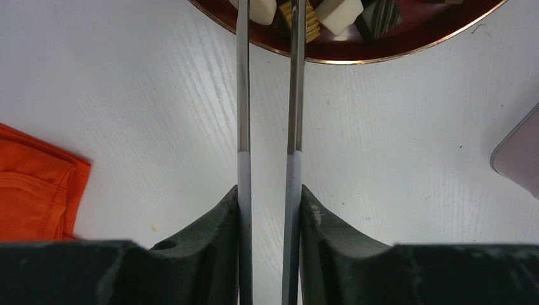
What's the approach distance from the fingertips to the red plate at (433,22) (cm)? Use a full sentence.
Projected onto the approach axis, the distance from the fingertips to the red plate at (433,22) comes to 11.3 cm.
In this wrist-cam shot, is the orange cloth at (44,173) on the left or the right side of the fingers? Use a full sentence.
Compared with the jaws, the orange cloth at (44,173) is off to the left.
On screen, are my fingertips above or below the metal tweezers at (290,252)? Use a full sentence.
In the picture, the fingertips are above the metal tweezers at (290,252).
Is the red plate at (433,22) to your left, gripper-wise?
no
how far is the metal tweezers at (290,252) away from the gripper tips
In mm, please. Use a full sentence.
Measured at the fingertips, my distance to the metal tweezers at (290,252) is 46 mm.
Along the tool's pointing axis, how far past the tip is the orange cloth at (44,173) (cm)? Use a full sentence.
The forward distance from the fingertips along the approach axis to the orange cloth at (44,173) is 4.4 cm.
